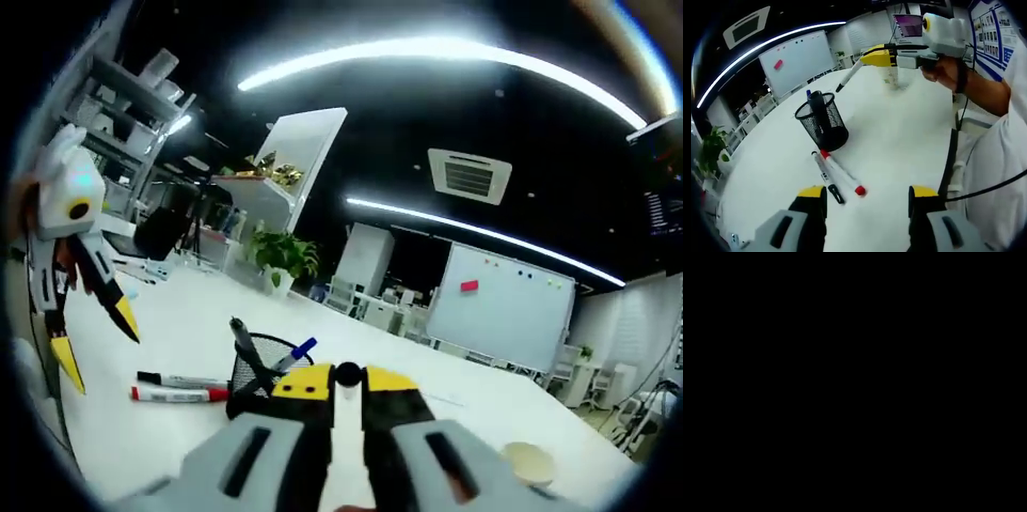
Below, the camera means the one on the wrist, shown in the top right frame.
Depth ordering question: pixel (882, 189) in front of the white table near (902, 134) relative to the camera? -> yes
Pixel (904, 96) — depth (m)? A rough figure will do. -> 0.34 metres
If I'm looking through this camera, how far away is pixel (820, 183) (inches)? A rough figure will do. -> 7 inches
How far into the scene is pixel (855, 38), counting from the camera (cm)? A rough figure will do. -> 403 centimetres
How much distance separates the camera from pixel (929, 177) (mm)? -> 139 millimetres
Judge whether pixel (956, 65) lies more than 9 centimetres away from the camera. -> yes
